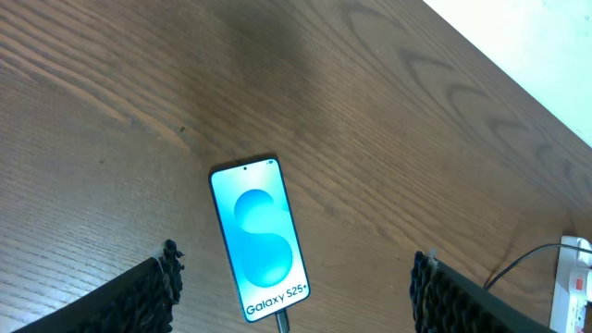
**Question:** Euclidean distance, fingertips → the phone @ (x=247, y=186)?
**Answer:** Roughly 21.5 centimetres

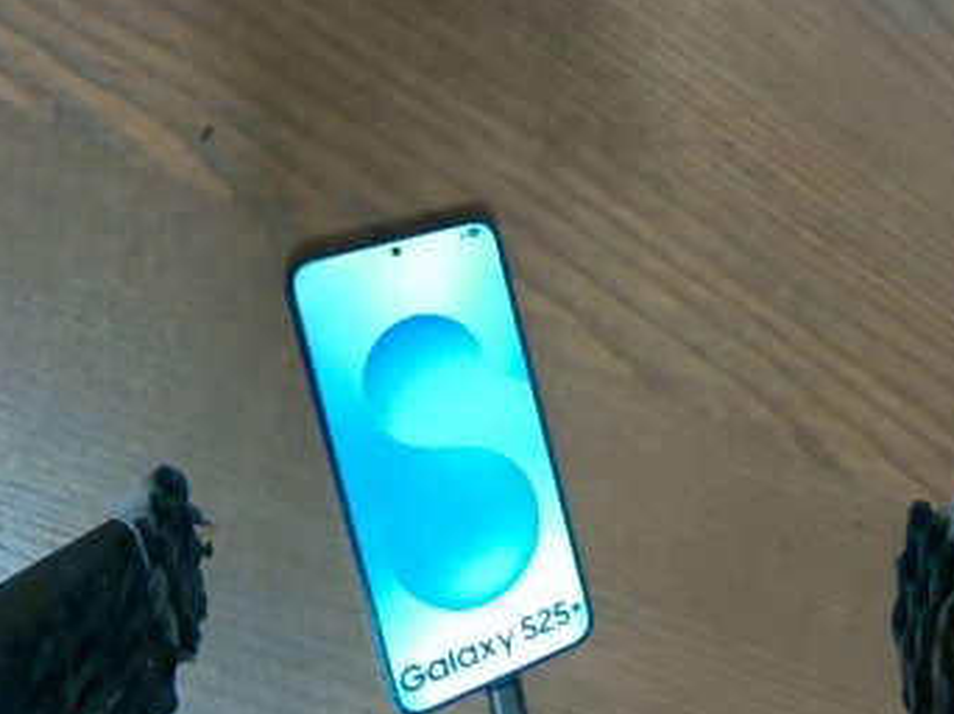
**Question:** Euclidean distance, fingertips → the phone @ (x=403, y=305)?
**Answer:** Roughly 21.5 centimetres

